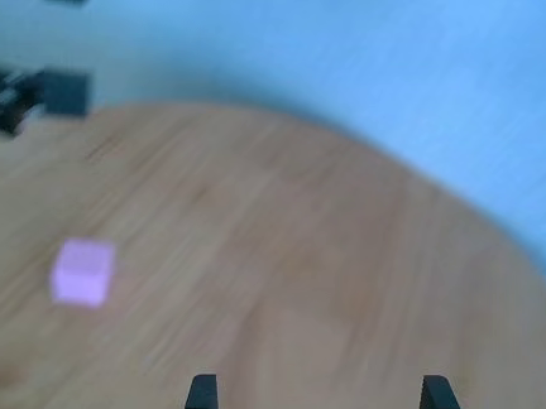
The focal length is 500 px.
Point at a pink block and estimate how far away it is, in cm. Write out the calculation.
Position in the image: (82, 266)
Edges: (77, 303), (87, 238)
Apparent size = sqrt((87 - 77)^2 + (303 - 238)^2) = 66 px
Real size ≈ 4.5 cm
Distance from the camera = focal length * real size / apparent size = 500 * 4.5 / 66 = 34.1 cm
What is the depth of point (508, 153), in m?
0.474
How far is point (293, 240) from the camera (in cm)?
42.6
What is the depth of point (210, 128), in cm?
50.5
